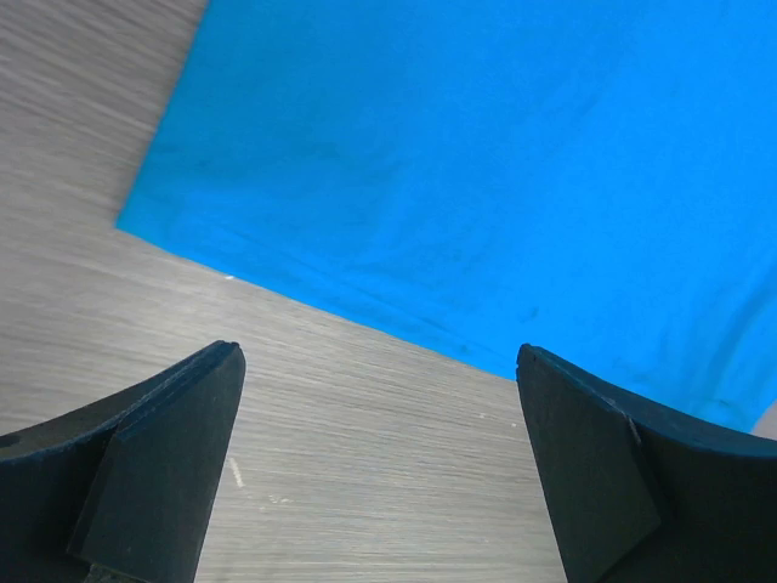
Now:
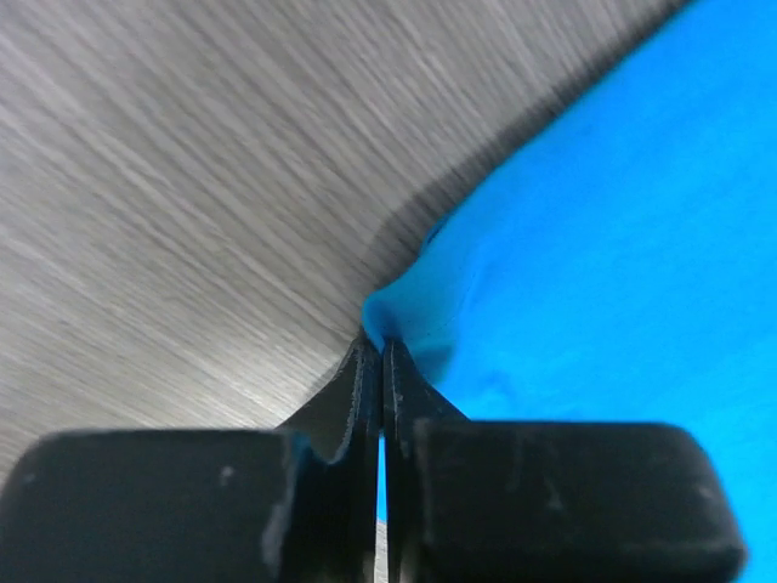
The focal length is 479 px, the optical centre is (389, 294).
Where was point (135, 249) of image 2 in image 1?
[15, 120]
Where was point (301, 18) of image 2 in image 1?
out of view
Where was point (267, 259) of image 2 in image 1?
[109, 100]
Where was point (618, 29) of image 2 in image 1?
out of view
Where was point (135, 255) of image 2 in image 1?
[17, 125]
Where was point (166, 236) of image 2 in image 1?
[31, 103]
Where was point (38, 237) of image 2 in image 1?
out of view
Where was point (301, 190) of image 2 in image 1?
[106, 39]
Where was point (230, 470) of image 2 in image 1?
on the gripper
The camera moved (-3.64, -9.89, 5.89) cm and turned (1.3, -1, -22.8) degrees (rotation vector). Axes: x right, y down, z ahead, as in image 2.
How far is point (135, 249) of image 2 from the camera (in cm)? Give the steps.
Same point in image 1: (15, 120)
Lens distortion: small
Corrected for the turn = (15, 120) rotated by (-1.3, 1, 22.8) degrees = (124, 8)
Shift in y = 8 - 249 = -241 px
Pixels from centre = 8 - 294 = -286 px
Depth = (focal length × move down - pixels from centre × move ahead) / shift = (479 × (-9.89) - (-286) × 5.89) / (-241) = (-4737.31 - (-1684.54)) / (-241) = -3052.77 / (-241) = 12.7 cm
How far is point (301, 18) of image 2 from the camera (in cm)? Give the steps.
Same point in image 1: out of view, so can't triangulate
Depth by eye ≈ 10.5 cm
